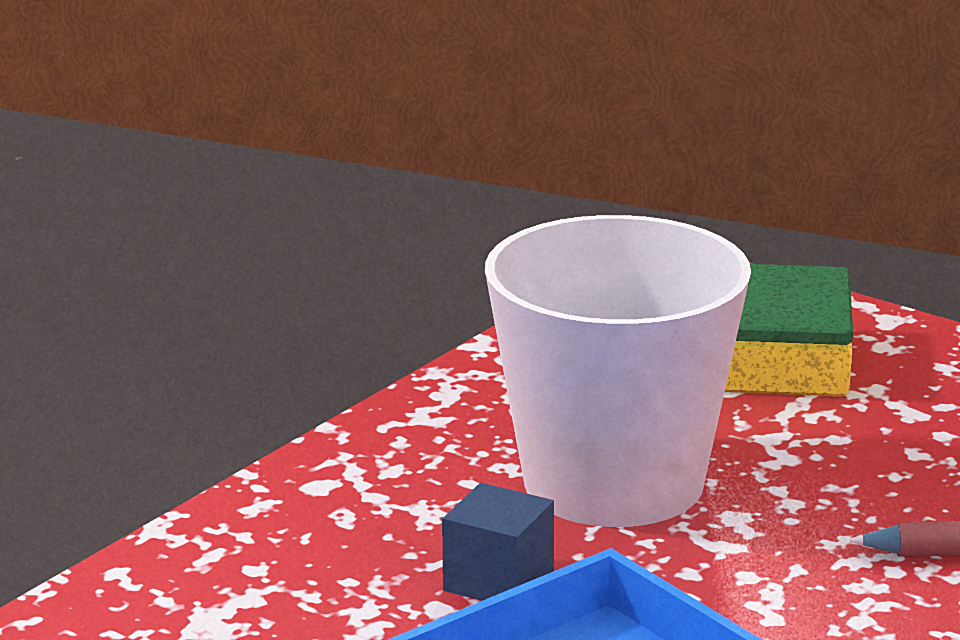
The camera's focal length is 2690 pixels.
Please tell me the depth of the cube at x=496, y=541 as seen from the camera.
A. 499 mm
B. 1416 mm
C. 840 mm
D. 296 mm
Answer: C.
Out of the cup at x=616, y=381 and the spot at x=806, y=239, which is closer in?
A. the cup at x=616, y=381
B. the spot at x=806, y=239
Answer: A.
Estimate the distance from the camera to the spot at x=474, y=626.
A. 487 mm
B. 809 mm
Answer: B.
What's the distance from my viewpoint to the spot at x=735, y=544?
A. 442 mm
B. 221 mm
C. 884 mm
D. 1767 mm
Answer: C.
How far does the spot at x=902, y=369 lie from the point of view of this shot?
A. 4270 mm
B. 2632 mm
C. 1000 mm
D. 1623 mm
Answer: C.
